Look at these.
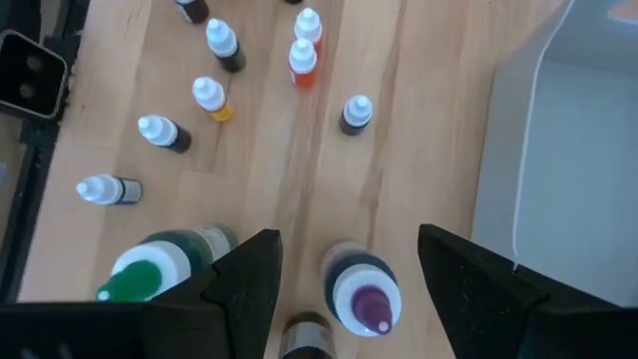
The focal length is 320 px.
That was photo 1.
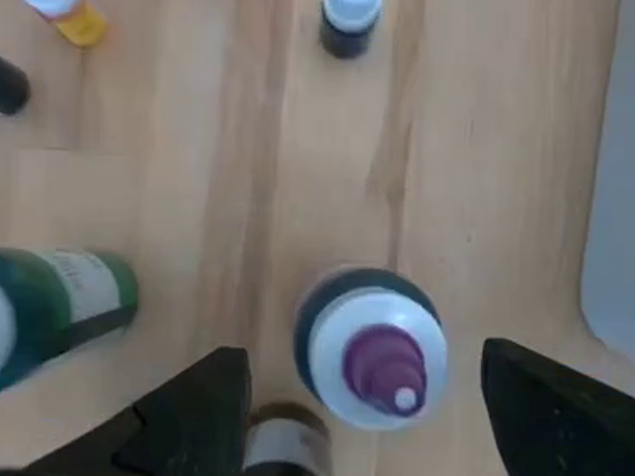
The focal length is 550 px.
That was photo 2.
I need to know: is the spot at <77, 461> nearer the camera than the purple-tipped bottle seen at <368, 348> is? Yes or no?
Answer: yes
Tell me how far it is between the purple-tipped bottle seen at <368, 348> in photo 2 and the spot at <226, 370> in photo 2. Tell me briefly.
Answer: 2.6 centimeters or so.
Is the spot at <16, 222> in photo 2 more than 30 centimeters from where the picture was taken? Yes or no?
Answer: no
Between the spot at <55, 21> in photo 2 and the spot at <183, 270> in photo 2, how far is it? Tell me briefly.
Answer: About 9.1 centimeters, straight-line.
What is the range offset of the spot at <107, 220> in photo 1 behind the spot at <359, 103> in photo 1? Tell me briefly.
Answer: Something like 3.6 centimeters.
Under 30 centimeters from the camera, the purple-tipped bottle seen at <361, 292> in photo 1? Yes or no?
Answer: yes
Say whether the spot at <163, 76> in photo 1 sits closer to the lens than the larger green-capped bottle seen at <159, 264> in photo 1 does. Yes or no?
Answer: no
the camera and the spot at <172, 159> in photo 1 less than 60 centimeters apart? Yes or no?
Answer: yes
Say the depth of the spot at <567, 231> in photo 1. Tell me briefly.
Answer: About 23.1 centimeters.
